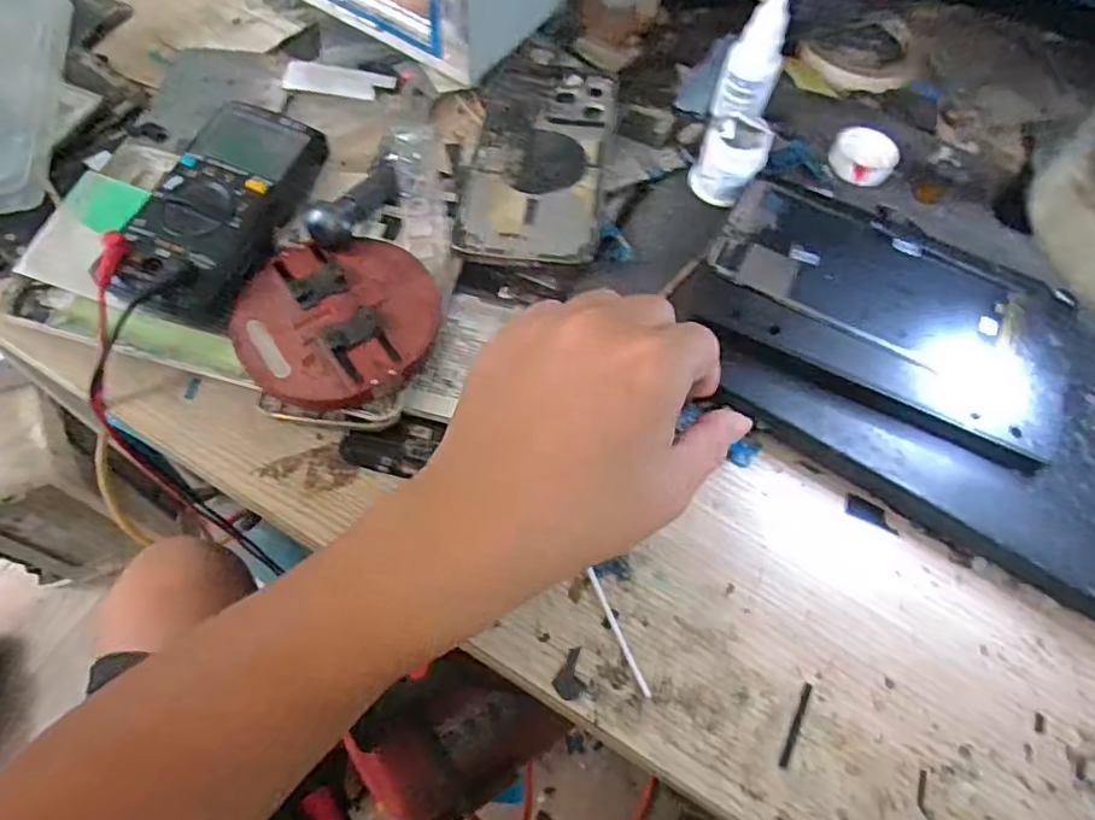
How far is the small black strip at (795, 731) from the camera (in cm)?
28.3
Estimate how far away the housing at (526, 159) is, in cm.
39.4
